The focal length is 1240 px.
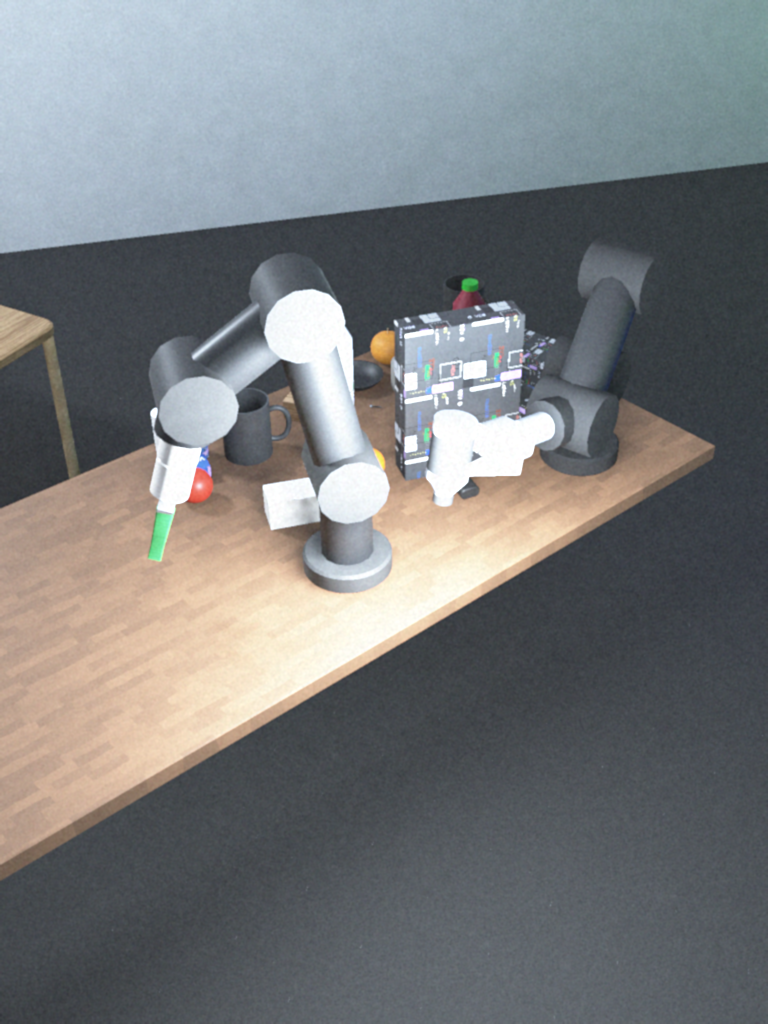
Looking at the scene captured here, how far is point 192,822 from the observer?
2.323 meters

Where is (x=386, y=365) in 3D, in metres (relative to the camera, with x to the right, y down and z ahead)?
(0.005, -0.289, 2.442)

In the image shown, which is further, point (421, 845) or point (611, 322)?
point (421, 845)

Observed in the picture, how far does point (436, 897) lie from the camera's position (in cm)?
218.4

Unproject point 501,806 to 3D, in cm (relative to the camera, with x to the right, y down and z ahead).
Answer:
(22.2, 55.7, 234.5)

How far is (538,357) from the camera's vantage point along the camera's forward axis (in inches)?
91.83

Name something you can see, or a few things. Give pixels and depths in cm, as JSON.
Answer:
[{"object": "mug", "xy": [253, 429], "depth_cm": 212.7}, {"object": "bottle", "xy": [450, 453], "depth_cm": 174.1}]

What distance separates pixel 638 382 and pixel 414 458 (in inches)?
65.19

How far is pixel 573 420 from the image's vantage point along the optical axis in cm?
190.8

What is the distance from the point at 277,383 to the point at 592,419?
6.021ft

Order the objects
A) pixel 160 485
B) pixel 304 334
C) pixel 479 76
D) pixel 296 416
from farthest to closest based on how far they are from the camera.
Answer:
pixel 479 76 → pixel 296 416 → pixel 160 485 → pixel 304 334

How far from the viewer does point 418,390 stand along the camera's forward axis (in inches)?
79.72

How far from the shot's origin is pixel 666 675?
2620 mm

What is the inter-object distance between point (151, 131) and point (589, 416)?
111.40 inches

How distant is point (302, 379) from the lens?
1.682 metres

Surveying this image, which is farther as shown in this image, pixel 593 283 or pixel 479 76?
pixel 479 76

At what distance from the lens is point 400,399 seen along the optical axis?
2054 millimetres

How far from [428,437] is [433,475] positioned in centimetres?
32.6
